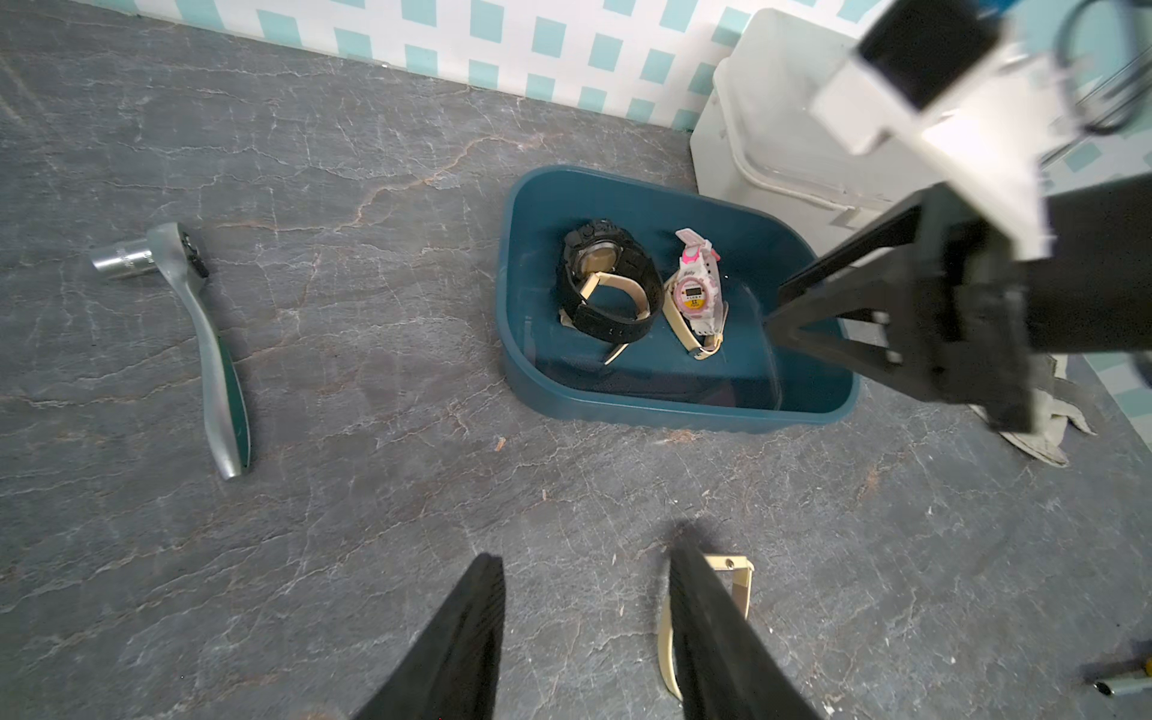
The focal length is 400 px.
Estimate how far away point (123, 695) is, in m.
0.163
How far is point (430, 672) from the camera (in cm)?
6.1
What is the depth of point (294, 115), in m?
0.318
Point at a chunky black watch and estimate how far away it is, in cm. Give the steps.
Pixel: (602, 248)
Edge pixels: (578, 228), (635, 340)
Size in the image = sqrt((635 - 578)^2 + (340 - 228)^2) = 126 px
True size ≈ 8.3 cm
Distance = focal length * true size / size in the image = 400 * 8.3 / 126 = 26.3 cm
